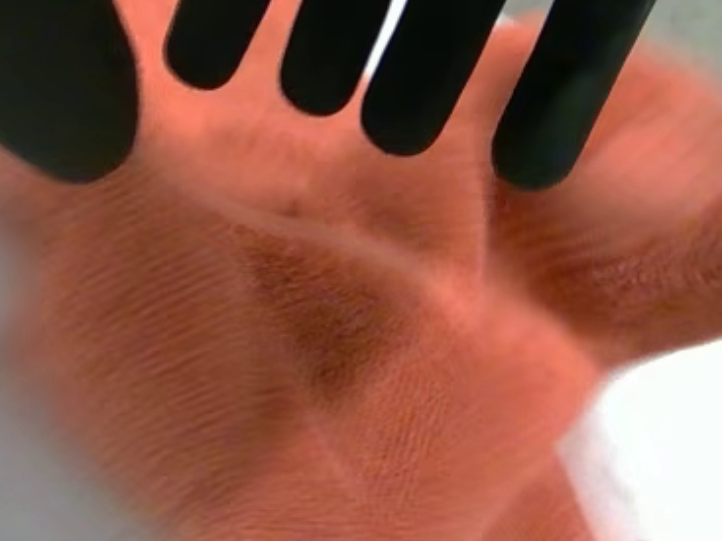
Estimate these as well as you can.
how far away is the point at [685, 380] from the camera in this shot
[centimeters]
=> About 40.6 cm.
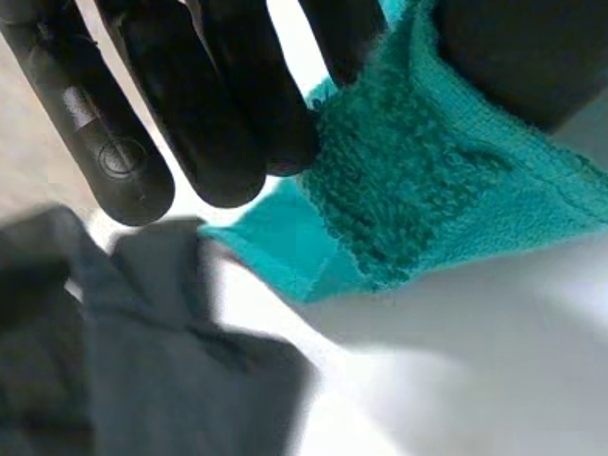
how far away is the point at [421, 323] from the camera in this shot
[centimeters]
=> About 27.9 cm.
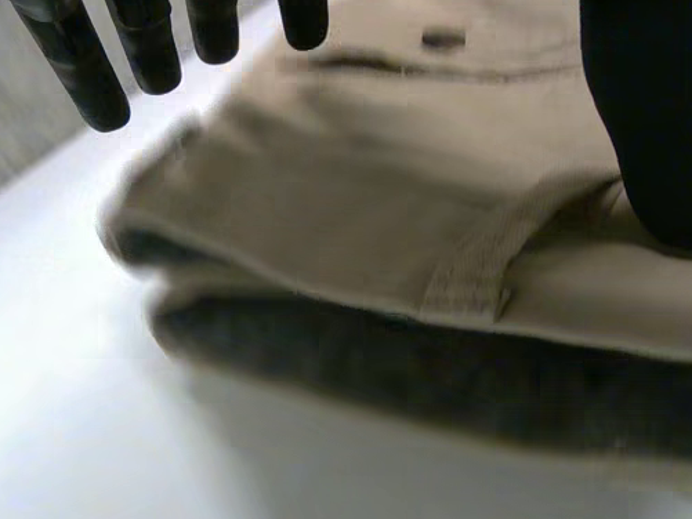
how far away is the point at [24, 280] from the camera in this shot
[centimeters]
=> About 32.9 cm.
